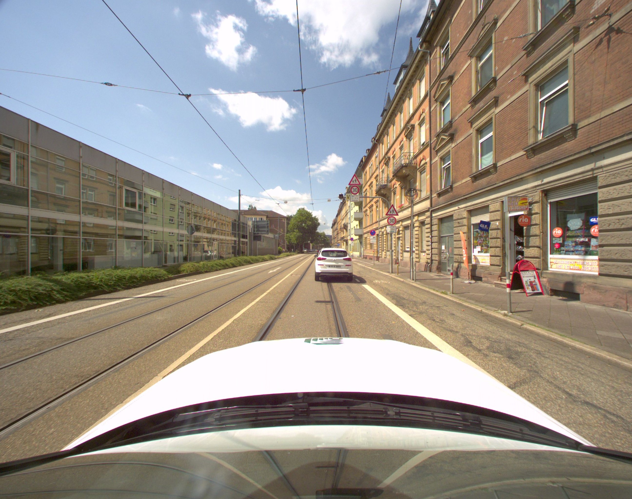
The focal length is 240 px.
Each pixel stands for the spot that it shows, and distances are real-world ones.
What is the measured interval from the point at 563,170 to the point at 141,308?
1235 centimetres

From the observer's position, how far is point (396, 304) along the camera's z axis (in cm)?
682

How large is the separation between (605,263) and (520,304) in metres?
2.09

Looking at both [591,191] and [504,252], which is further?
[504,252]

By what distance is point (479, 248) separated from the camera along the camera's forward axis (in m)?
11.0

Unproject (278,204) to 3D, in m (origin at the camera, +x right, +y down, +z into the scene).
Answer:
(-3.71, -3.83, 20.90)

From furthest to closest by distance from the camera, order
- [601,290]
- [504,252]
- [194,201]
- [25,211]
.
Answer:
1. [194,201]
2. [25,211]
3. [504,252]
4. [601,290]

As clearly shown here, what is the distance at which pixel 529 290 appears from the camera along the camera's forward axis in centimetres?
749

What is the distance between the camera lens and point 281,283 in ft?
35.0

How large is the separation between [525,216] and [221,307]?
10.1 meters

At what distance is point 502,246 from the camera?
9.32 m

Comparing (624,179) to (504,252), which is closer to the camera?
(624,179)

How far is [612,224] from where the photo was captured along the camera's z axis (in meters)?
5.73

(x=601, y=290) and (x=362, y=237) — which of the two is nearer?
(x=601, y=290)

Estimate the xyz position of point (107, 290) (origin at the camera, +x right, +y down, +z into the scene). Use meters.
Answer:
(-7.61, 1.49, 8.46)

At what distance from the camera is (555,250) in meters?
7.55

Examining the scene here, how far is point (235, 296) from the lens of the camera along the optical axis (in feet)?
25.5

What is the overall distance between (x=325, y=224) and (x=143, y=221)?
2048 inches

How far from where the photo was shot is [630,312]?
5293mm

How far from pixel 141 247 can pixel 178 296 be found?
12.2 meters

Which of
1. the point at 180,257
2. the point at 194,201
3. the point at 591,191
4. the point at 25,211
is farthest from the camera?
the point at 194,201

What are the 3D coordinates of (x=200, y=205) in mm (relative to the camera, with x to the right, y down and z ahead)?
(-12788, -4488, 25211)

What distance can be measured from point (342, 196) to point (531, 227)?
962cm
